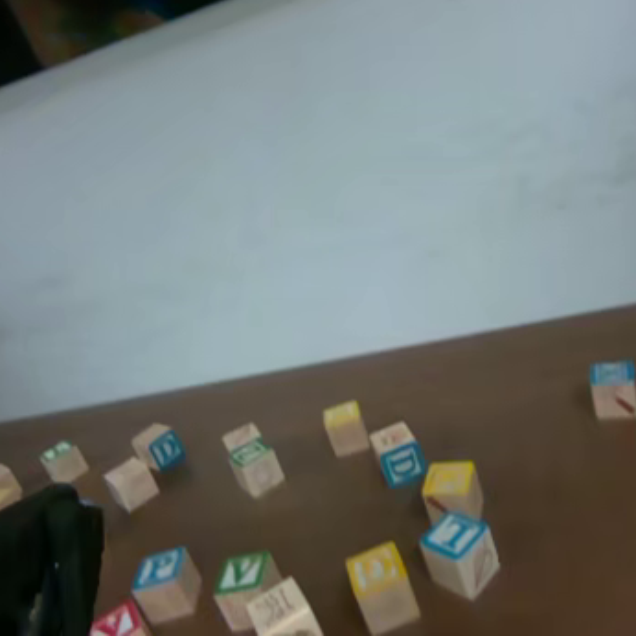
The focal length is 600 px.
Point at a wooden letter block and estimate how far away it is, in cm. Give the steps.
Pixel: (377, 574)
Edges: (358, 598), (407, 579)
Size in pixels = sqrt((407 - 358)**2 + (598 - 579)**2) = 53 px
True size ~ 2.9 cm
Distance = focal length * true size / size in pixels = 600 * 2.9 / 53 = 32.8 cm
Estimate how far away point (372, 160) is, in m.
0.61
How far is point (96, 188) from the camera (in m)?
0.67
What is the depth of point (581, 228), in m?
0.60
